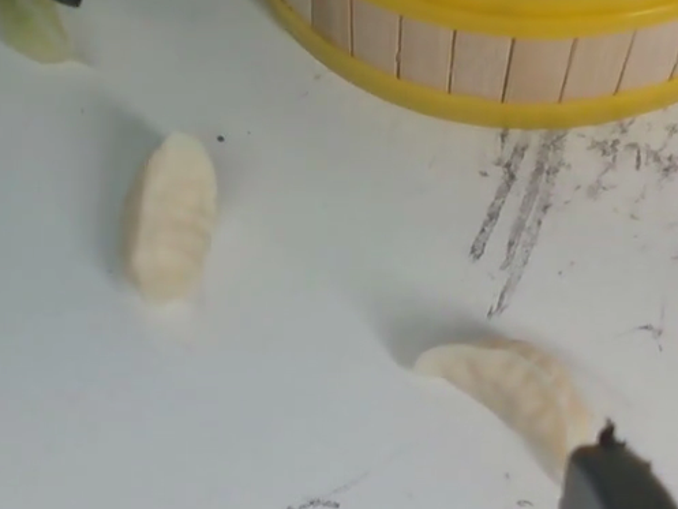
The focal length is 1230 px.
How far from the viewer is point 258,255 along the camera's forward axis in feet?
1.406

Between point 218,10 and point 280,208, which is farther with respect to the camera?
point 218,10

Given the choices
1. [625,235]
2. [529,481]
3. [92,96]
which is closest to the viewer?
[529,481]

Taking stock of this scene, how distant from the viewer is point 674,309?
41.4 cm

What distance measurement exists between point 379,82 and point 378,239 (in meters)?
0.059

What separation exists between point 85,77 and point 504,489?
0.216 meters

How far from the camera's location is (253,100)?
1.499 feet

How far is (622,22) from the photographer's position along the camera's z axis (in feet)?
1.298

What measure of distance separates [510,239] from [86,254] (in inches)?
5.75

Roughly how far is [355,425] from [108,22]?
190mm

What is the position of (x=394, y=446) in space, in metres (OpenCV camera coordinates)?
(0.017, 0.061, 0.397)

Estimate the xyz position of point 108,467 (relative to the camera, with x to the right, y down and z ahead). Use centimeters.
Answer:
(-7.4, 6.9, 39.6)

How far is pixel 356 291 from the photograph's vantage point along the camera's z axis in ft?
1.382

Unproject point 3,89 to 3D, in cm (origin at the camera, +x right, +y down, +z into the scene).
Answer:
(-12.9, -6.4, 46.5)

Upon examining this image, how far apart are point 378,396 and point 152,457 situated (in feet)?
0.249

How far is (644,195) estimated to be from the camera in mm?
433

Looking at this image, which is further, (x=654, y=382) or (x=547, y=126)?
(x=547, y=126)

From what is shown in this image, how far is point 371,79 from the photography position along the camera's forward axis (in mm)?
447

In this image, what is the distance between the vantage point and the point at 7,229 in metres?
0.437

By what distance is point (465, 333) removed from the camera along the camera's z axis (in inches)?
16.27

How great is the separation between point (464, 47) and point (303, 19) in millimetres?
69

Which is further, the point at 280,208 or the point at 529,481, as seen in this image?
the point at 280,208

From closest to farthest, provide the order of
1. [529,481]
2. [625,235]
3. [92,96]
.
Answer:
[529,481]
[625,235]
[92,96]
